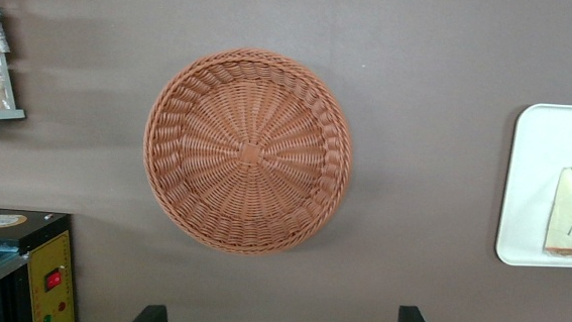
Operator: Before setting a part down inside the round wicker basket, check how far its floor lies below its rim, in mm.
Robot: Approximately 44 mm.
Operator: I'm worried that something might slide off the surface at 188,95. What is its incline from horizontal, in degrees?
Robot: Approximately 55 deg.
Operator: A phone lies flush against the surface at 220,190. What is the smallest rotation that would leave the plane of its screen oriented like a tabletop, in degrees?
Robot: Approximately 1 deg.
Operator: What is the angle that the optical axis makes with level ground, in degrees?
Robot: Approximately 80 deg.
